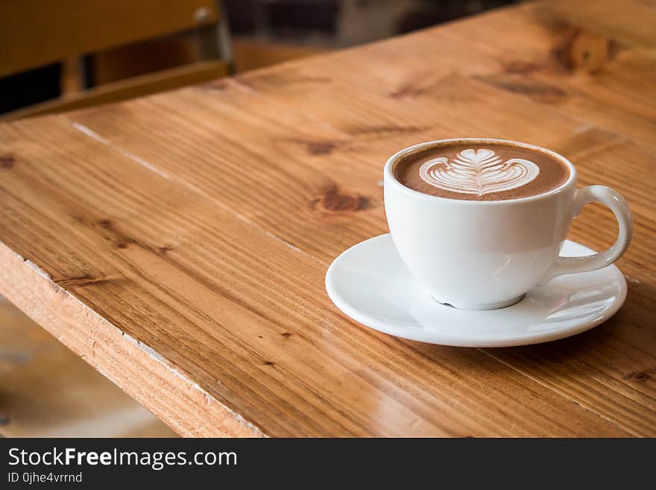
Going straight from the white saucer at (x=435, y=321) to the coffee at (x=481, y=171) covers 8 centimetres.
Looking through the camera, the white coffee cup is about 66 centimetres away.
The cup rim has a depth from the camera of 65 centimetres.
Taking its longest dimension, the white coffee cup measures about 12 centimetres.
Of the cup rim and the white saucer, the object with the longer maximum extent is the white saucer.
The object referred to as the coffee is roughly 9 centimetres long.
